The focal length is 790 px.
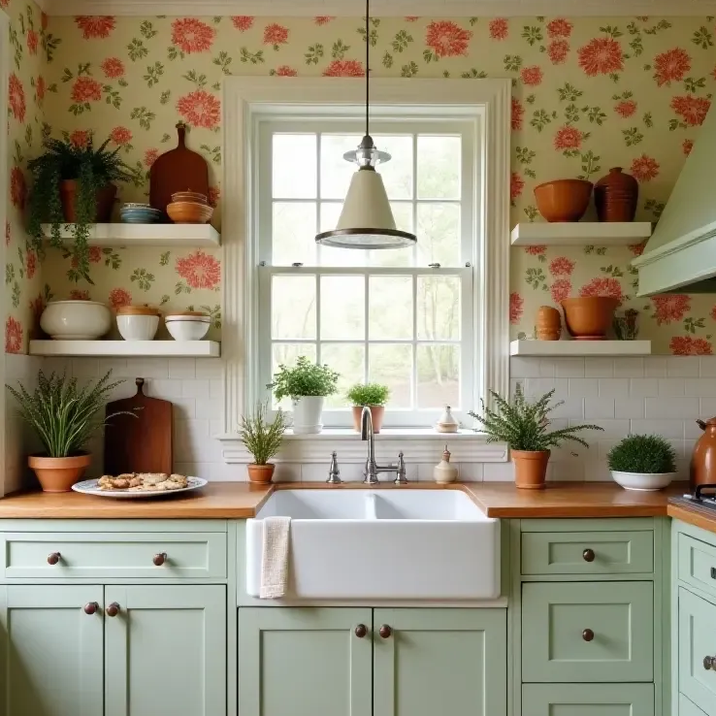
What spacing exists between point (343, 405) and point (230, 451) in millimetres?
509

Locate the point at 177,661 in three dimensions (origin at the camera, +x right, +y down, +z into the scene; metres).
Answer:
(-0.57, 0.95, 2.41)

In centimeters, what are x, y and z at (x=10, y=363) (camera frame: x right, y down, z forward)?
(-123, 2, 279)

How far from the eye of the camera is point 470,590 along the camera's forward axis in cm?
238

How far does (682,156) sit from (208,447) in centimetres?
220

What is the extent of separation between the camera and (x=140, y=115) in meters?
3.17

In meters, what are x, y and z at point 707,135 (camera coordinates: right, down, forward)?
(1.20, -0.76, 2.76)

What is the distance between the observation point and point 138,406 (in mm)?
3079

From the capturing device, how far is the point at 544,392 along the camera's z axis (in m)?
3.15

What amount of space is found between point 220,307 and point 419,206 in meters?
0.93

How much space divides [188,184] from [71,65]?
666 mm

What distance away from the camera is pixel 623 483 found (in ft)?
9.32

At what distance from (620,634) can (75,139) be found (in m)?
2.69

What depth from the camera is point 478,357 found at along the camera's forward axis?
127 inches

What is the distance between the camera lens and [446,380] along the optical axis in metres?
3.28

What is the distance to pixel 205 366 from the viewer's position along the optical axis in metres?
3.13

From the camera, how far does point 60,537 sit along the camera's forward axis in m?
2.42

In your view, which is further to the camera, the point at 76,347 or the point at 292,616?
the point at 76,347

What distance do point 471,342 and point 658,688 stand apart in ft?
4.83

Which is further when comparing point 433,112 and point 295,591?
point 433,112

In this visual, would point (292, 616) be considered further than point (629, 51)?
No
